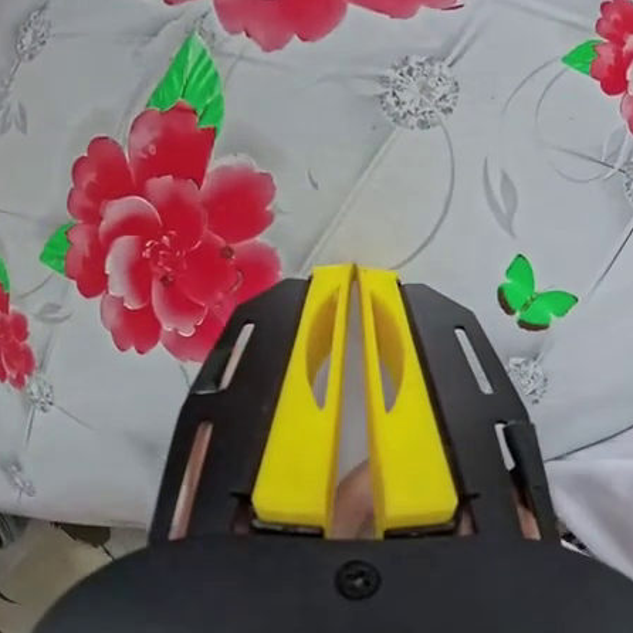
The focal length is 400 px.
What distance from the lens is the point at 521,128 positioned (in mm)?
146

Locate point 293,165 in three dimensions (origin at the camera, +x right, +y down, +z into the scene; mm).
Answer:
(-12, -68, 171)

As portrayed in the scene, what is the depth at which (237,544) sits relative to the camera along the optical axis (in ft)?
0.183

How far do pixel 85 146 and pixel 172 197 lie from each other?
0.066 metres

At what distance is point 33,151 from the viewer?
0.196 meters

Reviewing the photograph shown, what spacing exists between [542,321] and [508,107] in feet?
0.329

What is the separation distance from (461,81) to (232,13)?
11.5 centimetres

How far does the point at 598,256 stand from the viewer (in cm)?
15.4

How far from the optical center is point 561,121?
141mm

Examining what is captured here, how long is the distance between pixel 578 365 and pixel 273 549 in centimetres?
17.7

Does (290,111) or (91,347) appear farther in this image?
(91,347)

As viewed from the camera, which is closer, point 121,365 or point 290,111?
point 290,111

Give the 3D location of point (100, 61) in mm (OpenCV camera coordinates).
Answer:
(-124, -134, 173)

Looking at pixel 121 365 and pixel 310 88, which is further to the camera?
pixel 121 365

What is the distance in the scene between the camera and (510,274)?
165 mm

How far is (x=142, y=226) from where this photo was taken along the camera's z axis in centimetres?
19.5

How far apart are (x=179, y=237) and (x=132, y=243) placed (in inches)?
1.17

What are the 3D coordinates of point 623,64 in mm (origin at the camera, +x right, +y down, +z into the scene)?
(144, -116, 126)

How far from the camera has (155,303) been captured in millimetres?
205

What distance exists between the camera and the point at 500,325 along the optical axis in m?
0.171

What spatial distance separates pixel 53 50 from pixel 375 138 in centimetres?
20.3
